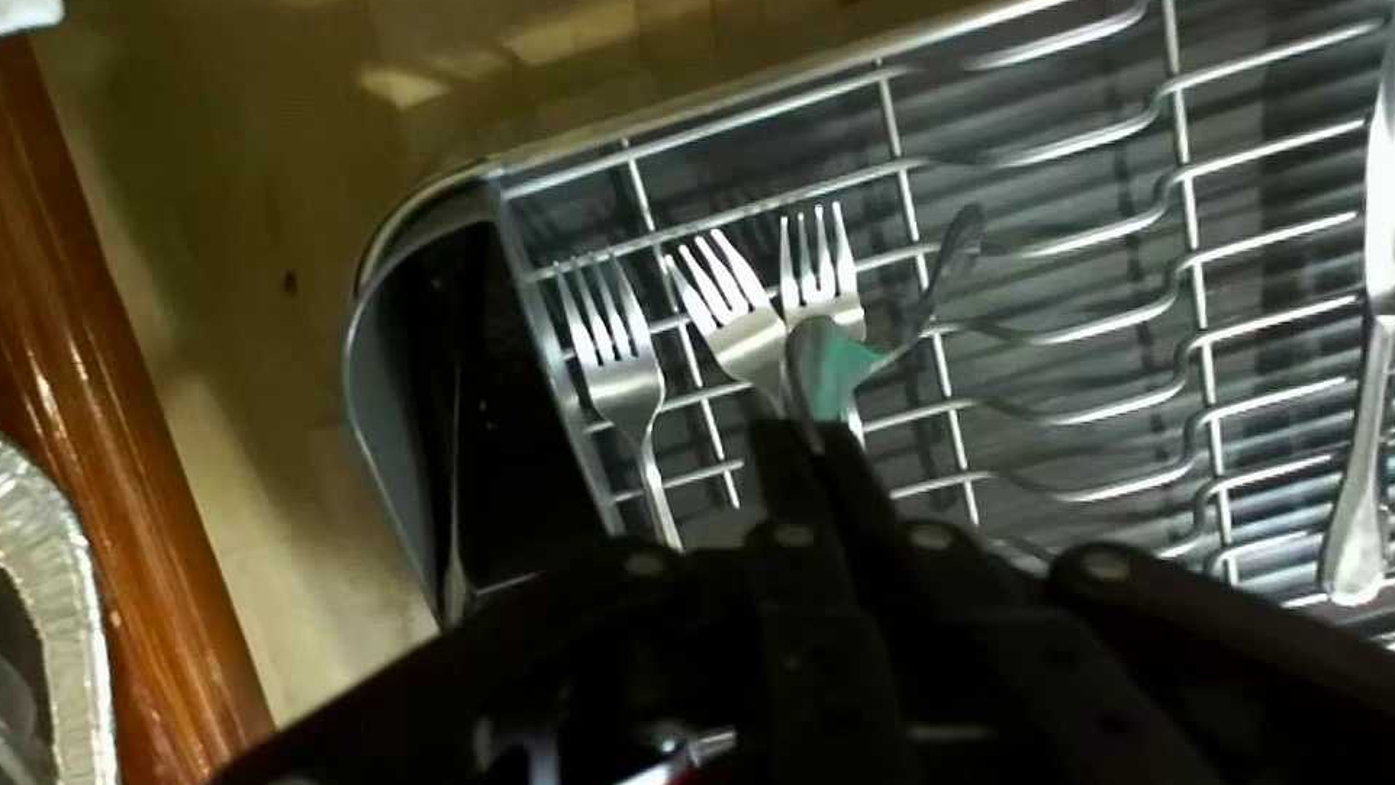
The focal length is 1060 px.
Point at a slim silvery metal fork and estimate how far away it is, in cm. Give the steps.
Pixel: (815, 288)
Edges: (778, 284), (855, 270)
Size in pixels = √((855 - 778)² + (284 - 270)²) = 78 px
Physical size ≈ 2.7 cm
Depth = focal length · physical size / size in pixels = 1060 · 2.7 / 78 = 36.7 cm
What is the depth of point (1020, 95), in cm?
35.7
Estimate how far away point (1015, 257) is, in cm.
37.7
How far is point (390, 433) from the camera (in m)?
0.283
